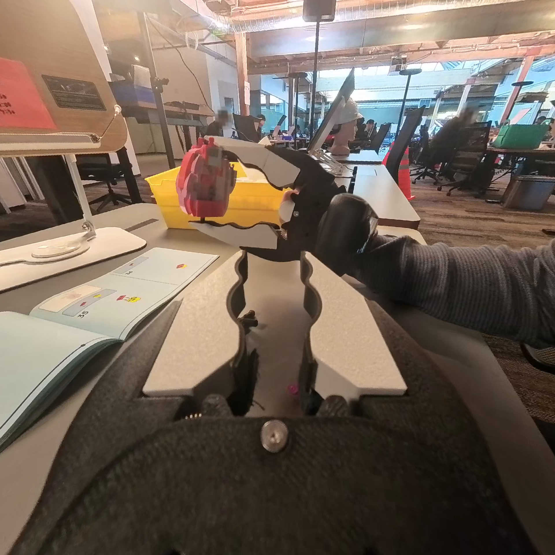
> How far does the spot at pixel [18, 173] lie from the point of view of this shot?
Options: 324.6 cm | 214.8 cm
324.6 cm
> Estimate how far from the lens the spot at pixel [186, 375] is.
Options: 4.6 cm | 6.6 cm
6.6 cm
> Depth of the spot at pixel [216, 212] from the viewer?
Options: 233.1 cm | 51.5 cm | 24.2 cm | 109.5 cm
24.2 cm
